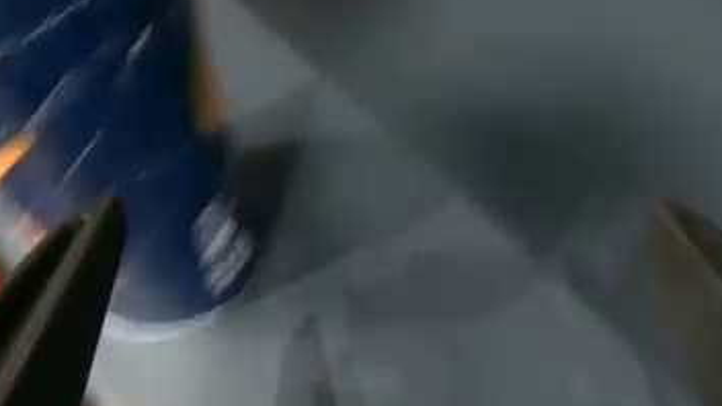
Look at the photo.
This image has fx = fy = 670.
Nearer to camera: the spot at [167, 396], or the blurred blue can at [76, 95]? Should be the blurred blue can at [76, 95].
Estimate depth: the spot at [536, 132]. I'd estimate 27.6 centimetres.
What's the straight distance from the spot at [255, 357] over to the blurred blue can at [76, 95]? Straight line: 10.6 centimetres.
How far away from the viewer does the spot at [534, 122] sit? It's roughly 27.9 centimetres from the lens.
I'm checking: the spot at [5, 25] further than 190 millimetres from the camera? nope
